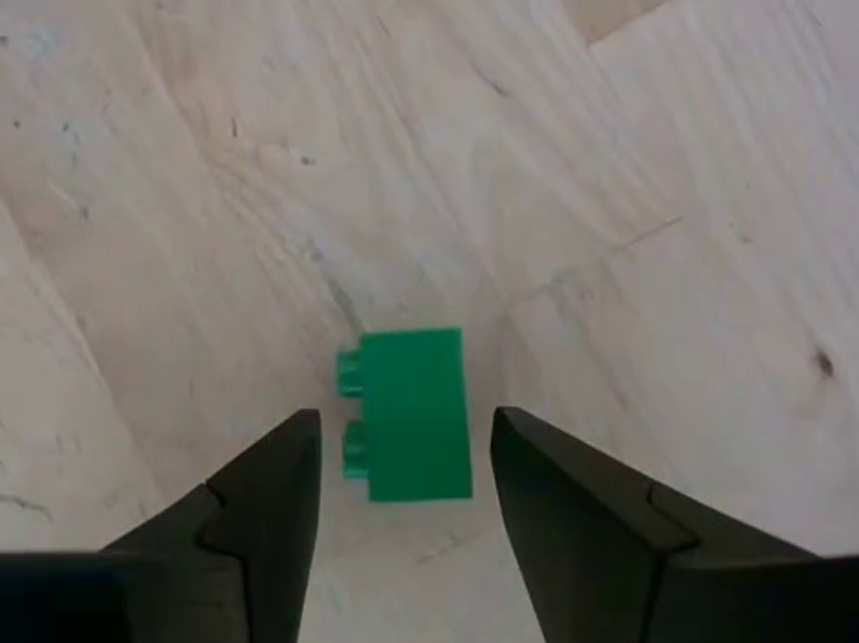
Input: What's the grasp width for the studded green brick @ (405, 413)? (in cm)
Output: 2.3 centimeters
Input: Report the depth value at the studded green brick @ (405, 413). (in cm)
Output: 12.1 centimeters
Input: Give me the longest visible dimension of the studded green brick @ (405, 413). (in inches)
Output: 1.4 inches
